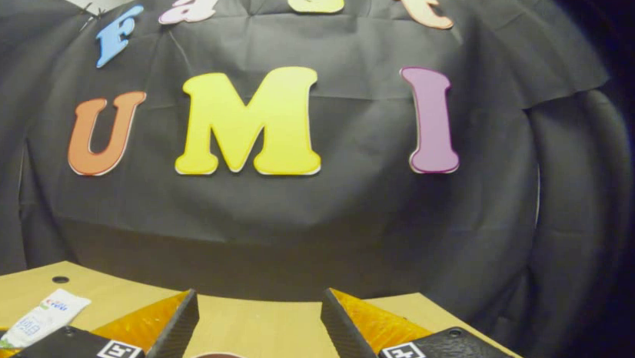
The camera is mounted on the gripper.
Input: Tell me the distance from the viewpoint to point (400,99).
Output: Roughly 585 millimeters
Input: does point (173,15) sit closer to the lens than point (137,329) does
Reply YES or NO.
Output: NO
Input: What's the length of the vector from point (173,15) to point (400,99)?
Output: Roughly 905 millimeters
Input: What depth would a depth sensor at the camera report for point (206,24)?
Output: Roughly 645 millimeters
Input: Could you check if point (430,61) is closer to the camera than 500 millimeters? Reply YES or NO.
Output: NO
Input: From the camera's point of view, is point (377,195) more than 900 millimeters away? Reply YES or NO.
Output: NO
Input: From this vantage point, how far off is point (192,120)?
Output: Roughly 587 millimeters
